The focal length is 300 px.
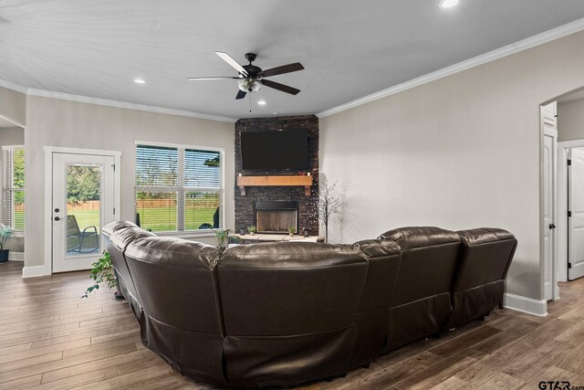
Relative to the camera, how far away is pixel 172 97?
17.5 feet

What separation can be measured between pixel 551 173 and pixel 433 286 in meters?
2.77

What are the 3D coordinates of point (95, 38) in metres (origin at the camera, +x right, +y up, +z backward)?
(-2.15, 1.71, -3.33)

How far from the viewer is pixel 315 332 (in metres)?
1.90

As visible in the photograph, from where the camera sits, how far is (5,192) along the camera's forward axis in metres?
6.41

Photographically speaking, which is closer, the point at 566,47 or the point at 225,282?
the point at 225,282

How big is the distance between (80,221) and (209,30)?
13.8 ft

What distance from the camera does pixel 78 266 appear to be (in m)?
5.30

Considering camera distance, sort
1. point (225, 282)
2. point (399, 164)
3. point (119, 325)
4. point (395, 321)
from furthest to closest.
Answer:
point (399, 164)
point (119, 325)
point (395, 321)
point (225, 282)

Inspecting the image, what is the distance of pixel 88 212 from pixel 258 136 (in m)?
3.49

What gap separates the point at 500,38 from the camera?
131 inches

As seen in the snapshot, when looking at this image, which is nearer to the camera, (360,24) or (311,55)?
(360,24)

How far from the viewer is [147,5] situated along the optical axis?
109 inches

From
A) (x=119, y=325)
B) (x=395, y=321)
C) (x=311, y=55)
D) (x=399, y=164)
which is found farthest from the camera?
(x=399, y=164)

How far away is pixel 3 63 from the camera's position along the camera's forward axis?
13.0 ft

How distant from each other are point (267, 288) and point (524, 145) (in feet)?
11.0

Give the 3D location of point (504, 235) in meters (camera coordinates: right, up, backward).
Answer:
(2.04, -0.39, -2.92)

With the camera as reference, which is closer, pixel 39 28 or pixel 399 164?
pixel 39 28

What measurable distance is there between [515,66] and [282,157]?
413 cm

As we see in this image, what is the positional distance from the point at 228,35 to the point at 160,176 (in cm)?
371

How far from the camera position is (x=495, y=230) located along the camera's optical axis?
9.59ft

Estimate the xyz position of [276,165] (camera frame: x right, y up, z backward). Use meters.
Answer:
(-0.32, 0.62, -6.50)

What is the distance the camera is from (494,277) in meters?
3.04
